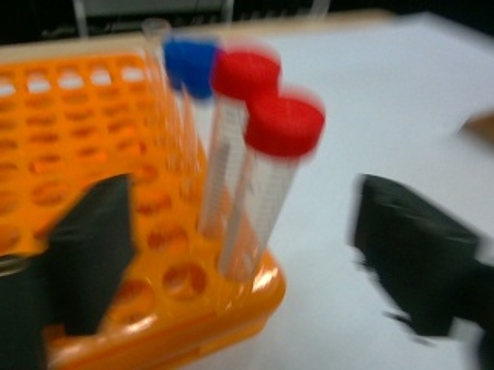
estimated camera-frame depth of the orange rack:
21 cm
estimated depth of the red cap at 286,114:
8 cm
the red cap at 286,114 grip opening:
2 cm
